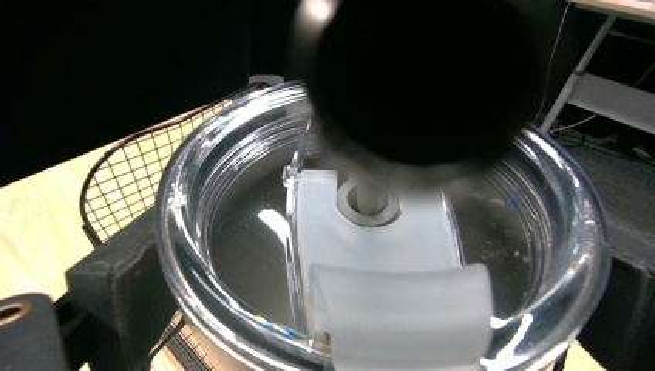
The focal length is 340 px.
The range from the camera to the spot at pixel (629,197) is 1.51 m.
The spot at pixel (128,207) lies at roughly 0.43 m from the camera.
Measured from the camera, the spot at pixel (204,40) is 1.47 m away.
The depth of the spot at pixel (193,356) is 0.30 m.
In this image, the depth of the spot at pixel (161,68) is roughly 1.37 m.
